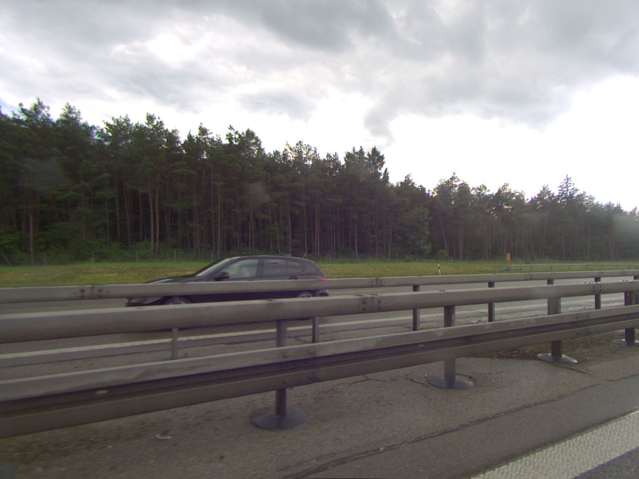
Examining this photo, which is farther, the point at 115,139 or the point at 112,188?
the point at 115,139

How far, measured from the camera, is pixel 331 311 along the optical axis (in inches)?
141

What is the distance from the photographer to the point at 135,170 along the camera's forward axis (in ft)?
132

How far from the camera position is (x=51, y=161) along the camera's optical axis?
36.8 meters

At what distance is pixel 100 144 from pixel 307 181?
76.1 ft

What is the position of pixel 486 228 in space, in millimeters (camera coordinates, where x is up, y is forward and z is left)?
(2163, 75190, -32815)

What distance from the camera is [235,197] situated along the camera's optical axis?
4756cm

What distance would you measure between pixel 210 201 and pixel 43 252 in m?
16.2

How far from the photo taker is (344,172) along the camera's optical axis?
178ft

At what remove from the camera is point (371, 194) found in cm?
5854

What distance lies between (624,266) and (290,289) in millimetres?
9831

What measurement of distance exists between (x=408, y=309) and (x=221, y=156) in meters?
42.2

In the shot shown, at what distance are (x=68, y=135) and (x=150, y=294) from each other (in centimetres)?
4019

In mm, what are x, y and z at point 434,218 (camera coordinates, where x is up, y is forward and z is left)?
(3429, 66727, -19935)

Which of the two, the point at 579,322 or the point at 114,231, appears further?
the point at 114,231

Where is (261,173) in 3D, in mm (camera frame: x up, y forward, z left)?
(7285, 45477, 6537)

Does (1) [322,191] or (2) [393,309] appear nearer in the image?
(2) [393,309]

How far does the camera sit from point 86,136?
38602mm

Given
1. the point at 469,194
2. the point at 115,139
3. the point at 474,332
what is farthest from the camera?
the point at 469,194

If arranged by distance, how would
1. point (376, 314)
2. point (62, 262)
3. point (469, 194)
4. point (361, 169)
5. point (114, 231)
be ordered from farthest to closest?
point (469, 194), point (361, 169), point (114, 231), point (62, 262), point (376, 314)

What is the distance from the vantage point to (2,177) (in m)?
39.9

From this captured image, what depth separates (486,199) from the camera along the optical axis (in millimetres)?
65035

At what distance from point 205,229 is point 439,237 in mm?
42014
